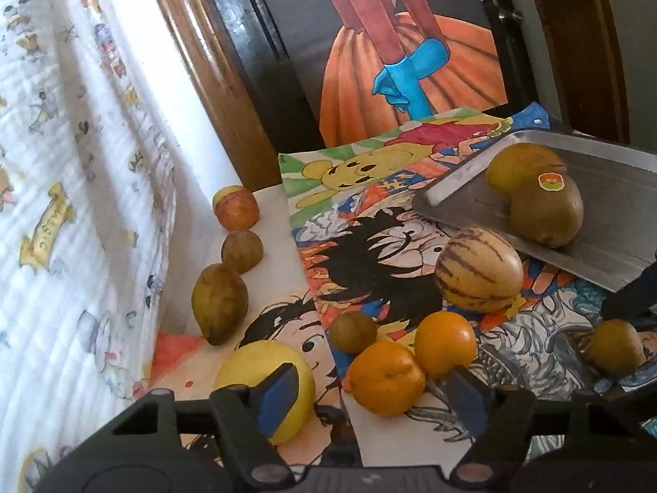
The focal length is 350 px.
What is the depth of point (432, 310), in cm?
22.3
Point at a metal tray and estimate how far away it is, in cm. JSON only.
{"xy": [627, 188], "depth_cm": 24.4}
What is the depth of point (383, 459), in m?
0.149
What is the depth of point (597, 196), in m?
0.253
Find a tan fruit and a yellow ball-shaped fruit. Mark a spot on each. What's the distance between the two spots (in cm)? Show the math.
Tan fruit: pixel (478, 271), depth ≈ 18.1 cm
Yellow ball-shaped fruit: pixel (250, 364), depth ≈ 16.7 cm
Difference across the image ≈ 12.7 cm
Depth difference = 18.1 - 16.7 = 1.4 cm
Straight-line distance = sqrt(difference across the image^2 + depth difference^2) = sqrt(12.7^2 + 1.4^2) = 12.8 cm
